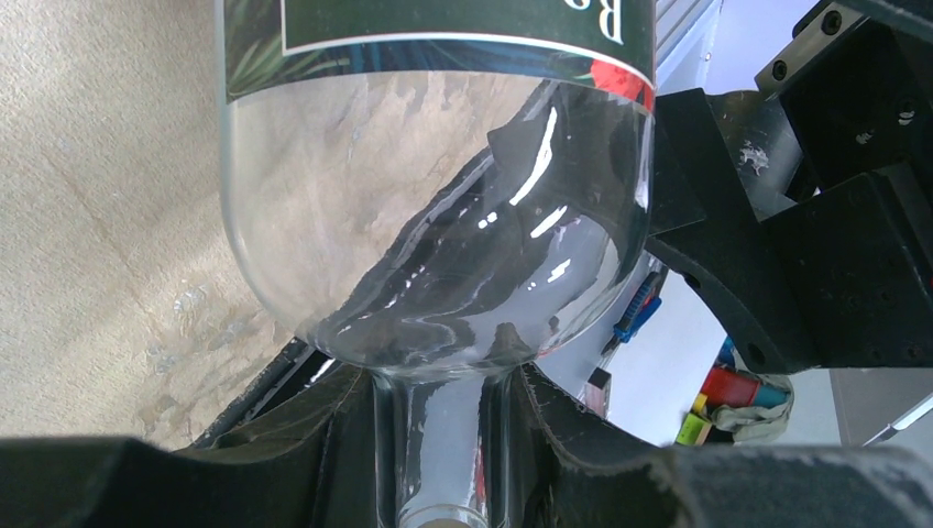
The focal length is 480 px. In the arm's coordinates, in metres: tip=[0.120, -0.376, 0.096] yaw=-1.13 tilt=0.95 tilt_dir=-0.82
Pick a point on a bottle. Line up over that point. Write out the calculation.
Bottle: at (436, 123)
Going straight down, the gripper lands at: (284, 255)
Gap right in the picture ≈ -0.032 m (as if seen from straight overhead; perspective puts the point's pixel right of the landing spot)
Gap up in the picture ≈ 0.082 m
Picture right, in the arm's axes = (cos(yaw), sin(yaw)) = (cos(-1.13), sin(-1.13)) = (0.427, -0.904)
Picture up, in the arm's axes = (-sin(yaw), cos(yaw)) = (0.904, 0.427)
Move = gap right × picture right + gap up × picture up = -0.032 × (0.427, -0.904) + 0.082 × (0.904, 0.427) = (0.060, 0.064) m
Target = tip + move = (0.120, -0.376) + (0.060, 0.064) = (0.180, -0.312) m
Distance to move = √(0.060² + 0.064²) = 0.088 m
Lined up to begin with (within 0.02 m)? 0.088 ≥ 0.02, so no
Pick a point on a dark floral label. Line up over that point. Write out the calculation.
Dark floral label: at (578, 41)
Going straight down, the gripper lands at: (284, 255)
Gap right in the picture ≈ -0.013 m (as if seen from straight overhead; perspective puts the point's pixel right of the landing spot)
Gap up in the picture ≈ 0.091 m
Picture right, in the arm's axes = (cos(yaw), sin(yaw)) = (cos(-1.13), sin(-1.13)) = (0.427, -0.904)
Picture up, in the arm's axes = (-sin(yaw), cos(yaw)) = (0.904, 0.427)
Move = gap right × picture right + gap up × picture up = -0.013 × (0.427, -0.904) + 0.091 × (0.904, 0.427) = (0.077, 0.051) m
Target = tip + move = (0.120, -0.376) + (0.077, 0.051) = (0.197, -0.325) m
Distance to move = √(0.077² + 0.051²) = 0.092 m
Lined up to begin with (within 0.02 m)? 0.092 ≥ 0.02, so no
